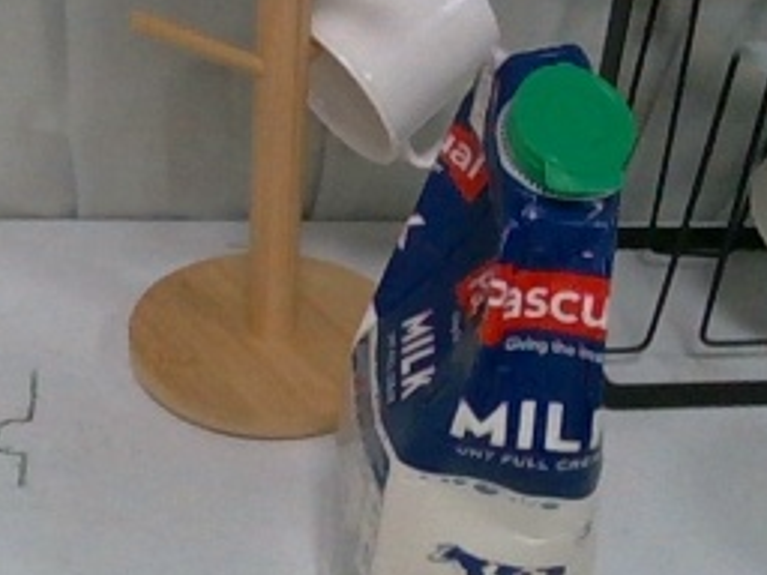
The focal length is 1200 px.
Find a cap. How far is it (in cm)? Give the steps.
Position in the image: (567, 127)
Edges: (508, 110), (630, 151)
Span in the image = sqrt((630 - 508)^2 + (151 - 110)^2) = 129 px
Physical span: about 3.0 cm
Distance = focal length * physical span / span in the image = 1200 * 3.0 / 129 = 27.9 cm
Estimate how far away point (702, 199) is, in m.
0.615
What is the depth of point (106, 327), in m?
0.554
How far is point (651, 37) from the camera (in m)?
0.538
